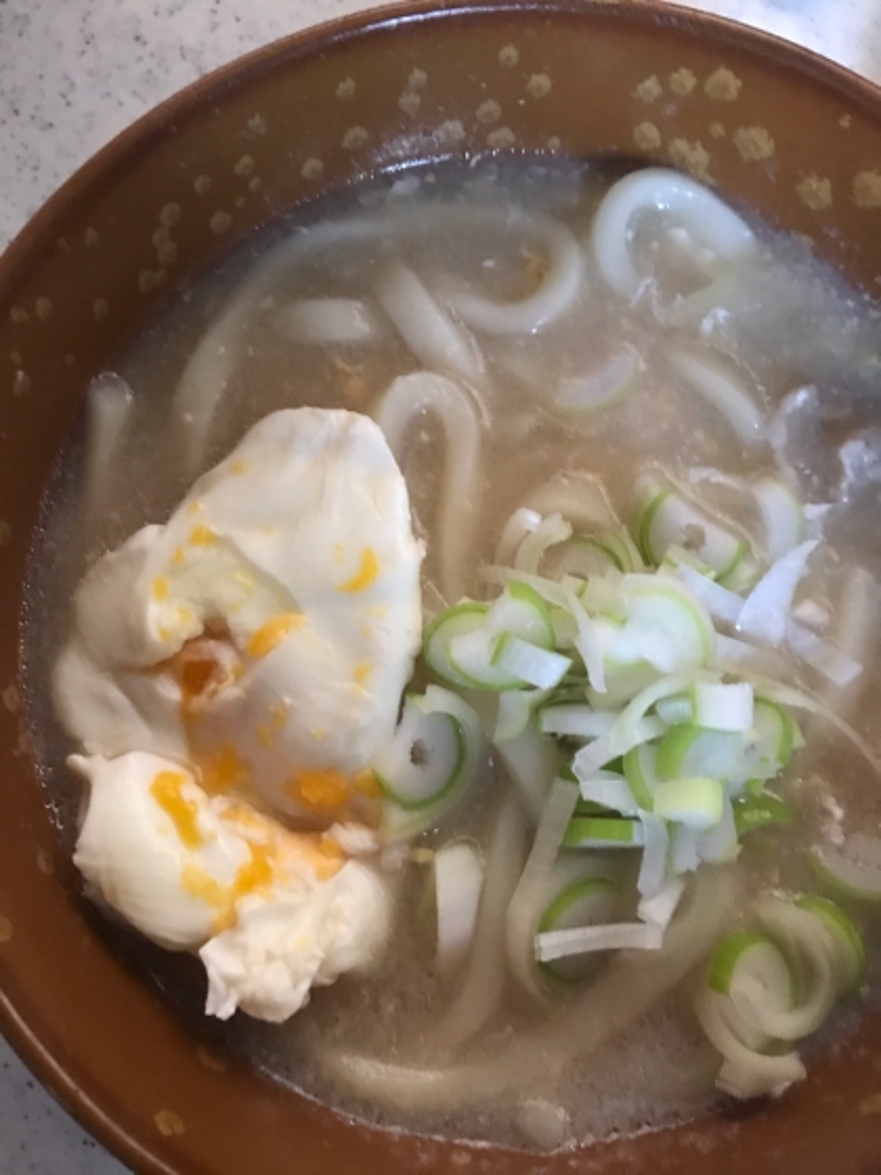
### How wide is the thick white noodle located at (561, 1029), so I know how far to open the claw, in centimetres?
0.7 centimetres

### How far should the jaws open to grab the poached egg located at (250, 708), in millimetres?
Somewhere near 52 millimetres.

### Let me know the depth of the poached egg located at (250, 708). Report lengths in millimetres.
Depth: 258 millimetres.

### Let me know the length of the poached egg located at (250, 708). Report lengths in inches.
About 3.6 inches, I think.

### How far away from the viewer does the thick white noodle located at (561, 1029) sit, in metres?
Somewhere near 0.266 metres.

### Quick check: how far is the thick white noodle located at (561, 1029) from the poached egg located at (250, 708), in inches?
Close to 2.8 inches.

